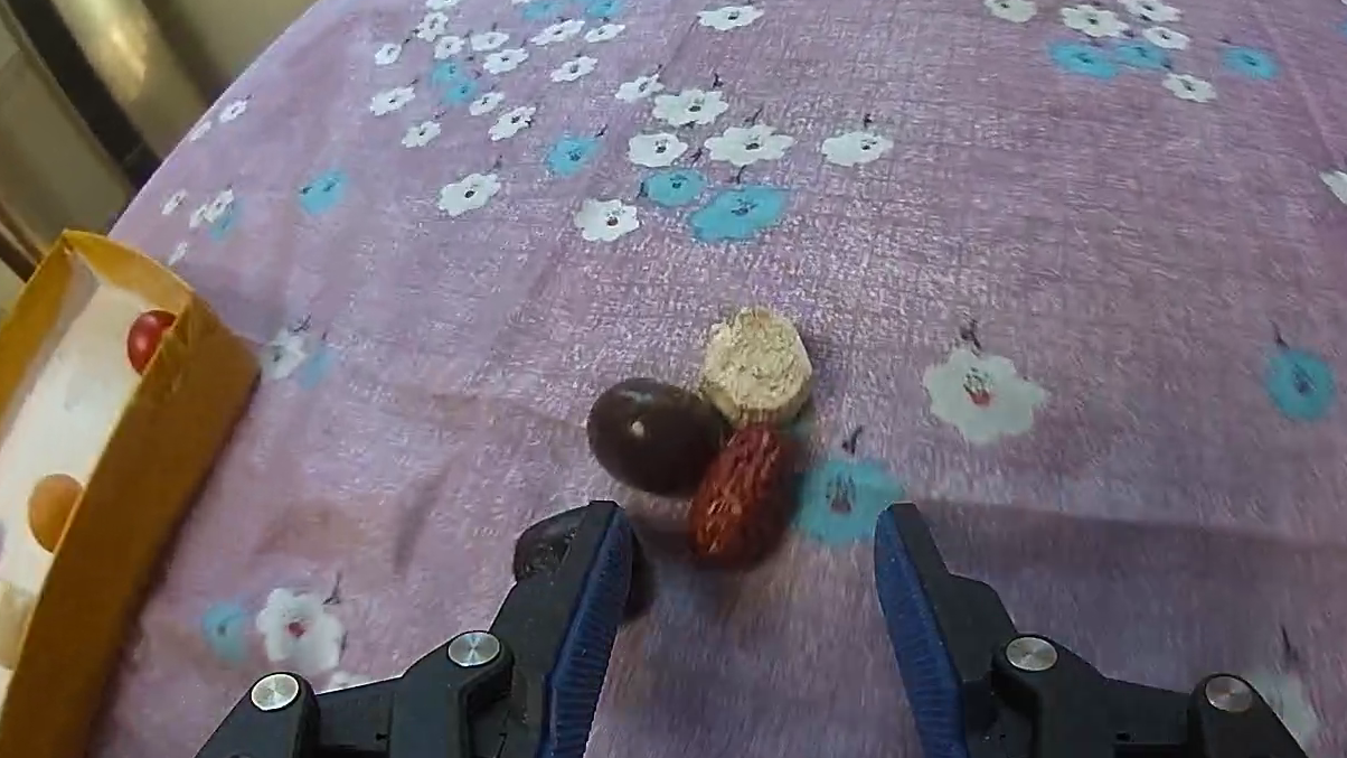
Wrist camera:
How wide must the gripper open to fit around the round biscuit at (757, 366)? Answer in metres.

about 0.023 metres

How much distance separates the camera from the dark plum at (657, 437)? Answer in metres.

about 0.134 metres

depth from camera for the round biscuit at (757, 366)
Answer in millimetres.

about 141 millimetres

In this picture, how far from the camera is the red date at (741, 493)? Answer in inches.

about 5.0 inches

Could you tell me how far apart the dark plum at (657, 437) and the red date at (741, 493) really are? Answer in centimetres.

about 2.0 centimetres

